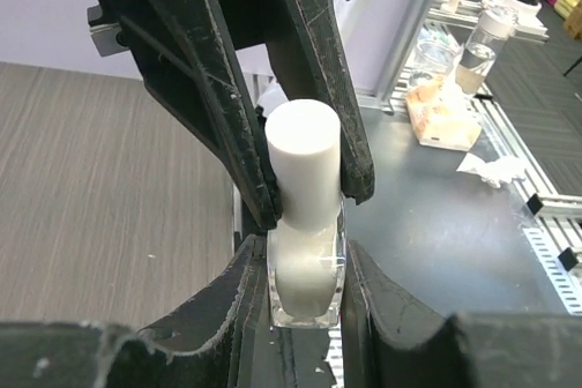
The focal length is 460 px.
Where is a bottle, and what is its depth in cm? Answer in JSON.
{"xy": [497, 22], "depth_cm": 84.5}
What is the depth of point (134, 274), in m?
0.506
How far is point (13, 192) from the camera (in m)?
0.537
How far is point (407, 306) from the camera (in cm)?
8.8
